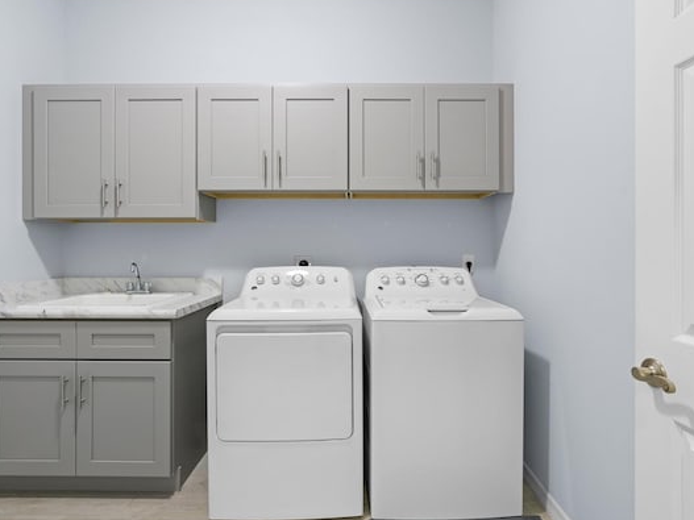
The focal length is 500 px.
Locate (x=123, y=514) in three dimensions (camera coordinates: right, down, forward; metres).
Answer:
(-0.98, 1.11, 2.17)

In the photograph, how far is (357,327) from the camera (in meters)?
2.08

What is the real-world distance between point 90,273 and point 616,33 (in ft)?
9.46

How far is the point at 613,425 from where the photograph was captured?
5.30 ft

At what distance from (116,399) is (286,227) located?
50.7 inches

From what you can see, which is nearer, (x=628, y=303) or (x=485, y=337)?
(x=628, y=303)

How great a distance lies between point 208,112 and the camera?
2591 millimetres

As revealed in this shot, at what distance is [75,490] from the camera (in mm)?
2331

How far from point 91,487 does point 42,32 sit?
2.41 m

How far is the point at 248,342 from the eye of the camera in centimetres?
207

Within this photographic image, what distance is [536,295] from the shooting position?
2.29 m

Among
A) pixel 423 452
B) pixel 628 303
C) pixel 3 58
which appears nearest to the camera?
pixel 628 303

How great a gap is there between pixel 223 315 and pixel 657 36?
1.71 m

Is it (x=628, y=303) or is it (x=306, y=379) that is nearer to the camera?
(x=628, y=303)

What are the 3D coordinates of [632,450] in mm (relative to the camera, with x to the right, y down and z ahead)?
(868, 580, 1491)

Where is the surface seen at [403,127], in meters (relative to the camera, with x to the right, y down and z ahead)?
(0.30, -0.69, 2.59)

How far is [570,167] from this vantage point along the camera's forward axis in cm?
192

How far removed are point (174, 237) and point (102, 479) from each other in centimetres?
134

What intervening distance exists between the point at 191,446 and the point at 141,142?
1.59m

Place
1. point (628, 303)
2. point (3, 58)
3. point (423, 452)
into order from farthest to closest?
point (3, 58) > point (423, 452) > point (628, 303)

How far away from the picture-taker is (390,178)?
2.59 meters

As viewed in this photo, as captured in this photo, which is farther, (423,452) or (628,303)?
(423,452)

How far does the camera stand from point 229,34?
2955mm
